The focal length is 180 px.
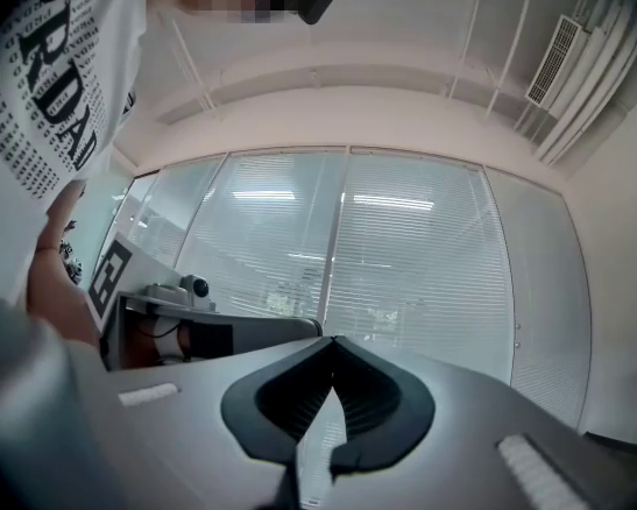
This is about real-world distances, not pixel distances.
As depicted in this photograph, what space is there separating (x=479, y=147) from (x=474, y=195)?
59.9 centimetres

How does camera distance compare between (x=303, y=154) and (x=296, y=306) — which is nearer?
(x=296, y=306)

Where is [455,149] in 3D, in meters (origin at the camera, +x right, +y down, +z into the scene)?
(1.098, -0.856, 1.041)

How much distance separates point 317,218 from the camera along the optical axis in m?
1.072

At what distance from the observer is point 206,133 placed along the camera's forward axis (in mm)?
1755

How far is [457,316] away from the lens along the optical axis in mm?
732

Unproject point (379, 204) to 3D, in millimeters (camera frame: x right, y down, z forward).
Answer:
(374, -316, 1025)

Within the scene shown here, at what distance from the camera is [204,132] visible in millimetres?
1784

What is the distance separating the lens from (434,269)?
83.5cm

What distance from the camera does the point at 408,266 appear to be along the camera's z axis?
0.872 meters

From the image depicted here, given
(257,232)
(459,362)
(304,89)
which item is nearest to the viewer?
(459,362)

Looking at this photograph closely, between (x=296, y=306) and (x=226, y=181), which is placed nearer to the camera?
(x=296, y=306)

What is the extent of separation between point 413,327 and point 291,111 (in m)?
2.186

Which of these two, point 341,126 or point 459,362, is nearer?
point 459,362

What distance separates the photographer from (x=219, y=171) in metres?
1.432

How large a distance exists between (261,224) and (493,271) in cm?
148.5

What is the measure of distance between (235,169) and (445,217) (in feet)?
5.509

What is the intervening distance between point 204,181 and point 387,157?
1.607 m

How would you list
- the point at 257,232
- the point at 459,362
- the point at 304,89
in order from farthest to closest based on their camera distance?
1. the point at 304,89
2. the point at 257,232
3. the point at 459,362

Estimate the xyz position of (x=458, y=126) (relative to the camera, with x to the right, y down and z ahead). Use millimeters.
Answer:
(1293, -1216, 1121)

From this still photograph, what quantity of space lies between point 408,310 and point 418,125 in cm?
155.6

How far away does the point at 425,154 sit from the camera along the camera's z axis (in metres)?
1.082

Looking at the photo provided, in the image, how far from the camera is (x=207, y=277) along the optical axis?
1.086 meters
